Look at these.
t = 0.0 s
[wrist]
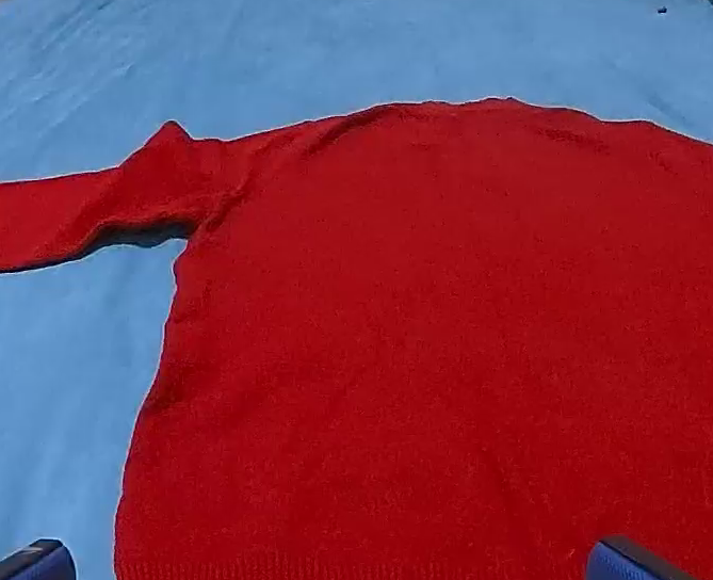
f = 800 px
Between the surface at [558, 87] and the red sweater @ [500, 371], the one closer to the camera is the red sweater @ [500, 371].
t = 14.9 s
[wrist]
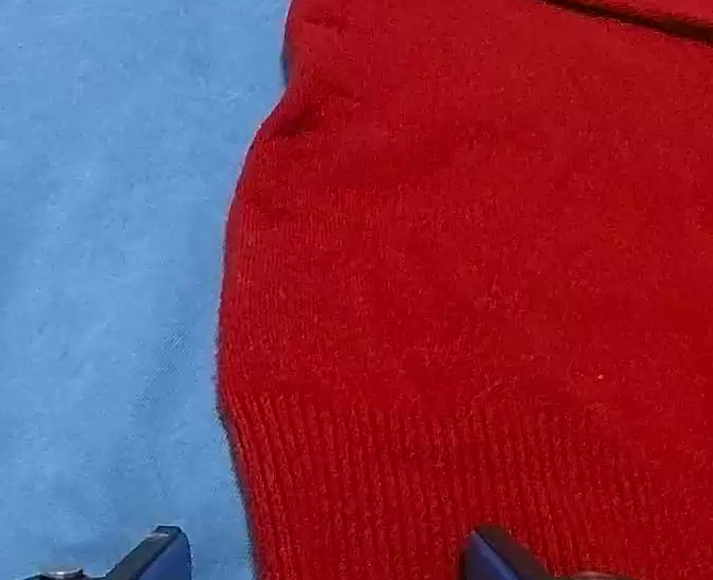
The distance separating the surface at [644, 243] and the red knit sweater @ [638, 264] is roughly 1.3cm.
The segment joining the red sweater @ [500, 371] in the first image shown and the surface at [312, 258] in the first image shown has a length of 16.3cm.
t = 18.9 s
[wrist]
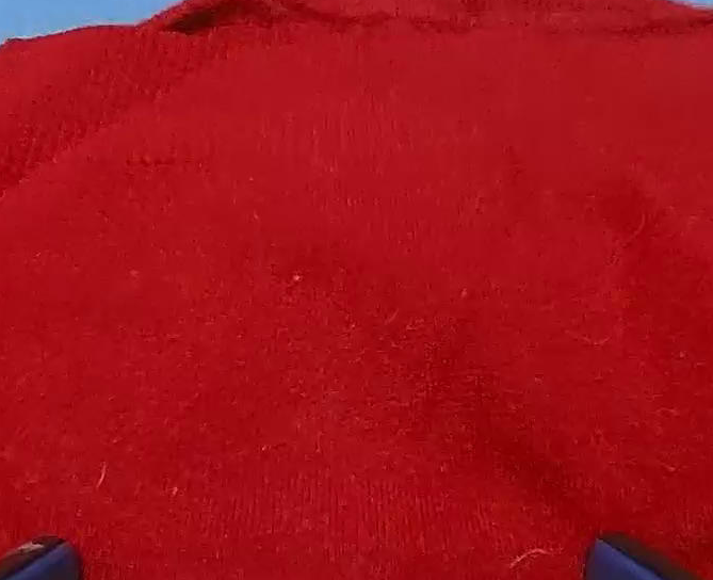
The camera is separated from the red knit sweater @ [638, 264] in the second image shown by 24.1cm.
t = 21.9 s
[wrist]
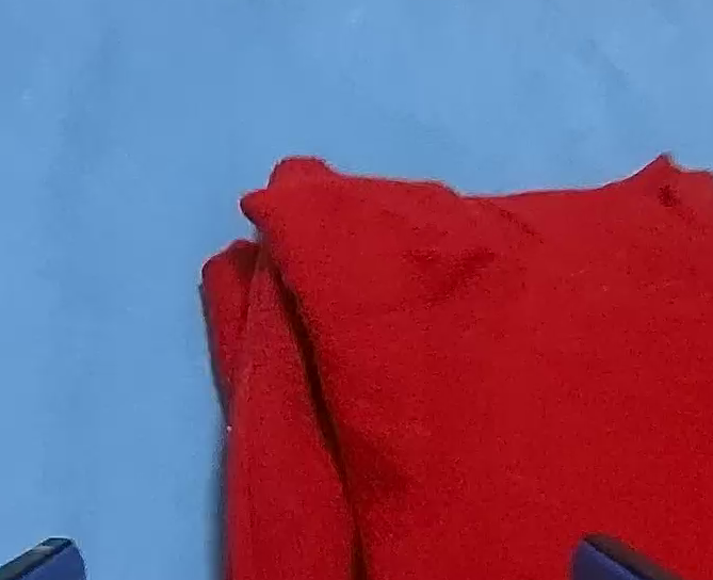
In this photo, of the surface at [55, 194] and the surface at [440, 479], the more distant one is the surface at [55, 194].
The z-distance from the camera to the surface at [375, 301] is 21.1cm.
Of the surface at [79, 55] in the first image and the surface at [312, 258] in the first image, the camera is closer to the surface at [312, 258] in the first image.
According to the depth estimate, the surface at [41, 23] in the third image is 24.3cm from the camera.
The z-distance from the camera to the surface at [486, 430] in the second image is 18.3cm.
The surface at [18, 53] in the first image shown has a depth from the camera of 95.3cm.
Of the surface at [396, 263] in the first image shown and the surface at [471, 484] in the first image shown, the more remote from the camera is the surface at [396, 263] in the first image shown.
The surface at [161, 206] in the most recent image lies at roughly 26.3cm from the camera.
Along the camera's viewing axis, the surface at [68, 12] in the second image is 29.9cm out.
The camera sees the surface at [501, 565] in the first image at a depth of 33.6cm.
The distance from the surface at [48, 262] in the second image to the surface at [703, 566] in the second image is 18.2cm.
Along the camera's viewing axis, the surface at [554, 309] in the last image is 22.4cm out.
